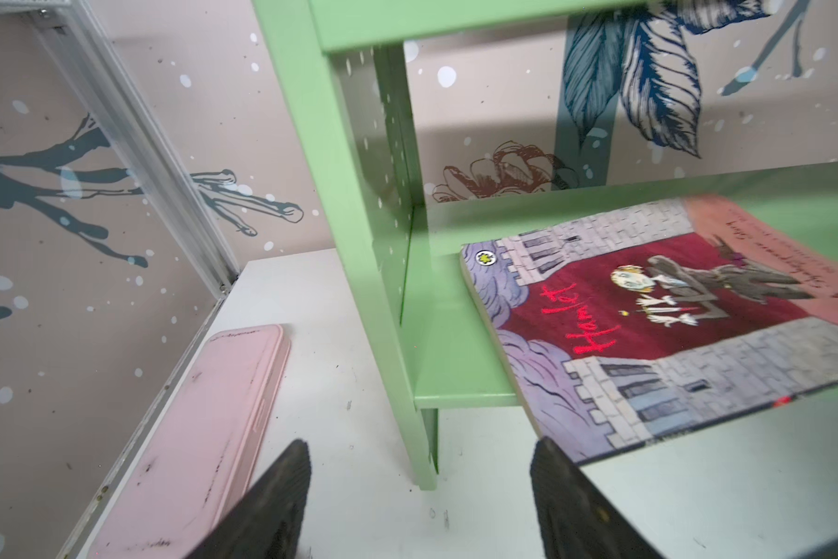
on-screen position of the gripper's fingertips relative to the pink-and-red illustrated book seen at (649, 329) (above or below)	Below.
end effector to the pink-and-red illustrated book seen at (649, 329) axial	7.0 cm.
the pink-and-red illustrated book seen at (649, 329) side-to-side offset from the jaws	11.9 cm right.
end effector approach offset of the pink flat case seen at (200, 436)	11.6 cm.
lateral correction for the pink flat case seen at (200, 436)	Left.
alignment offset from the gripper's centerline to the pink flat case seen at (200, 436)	18.4 cm left, 14.7 cm down.
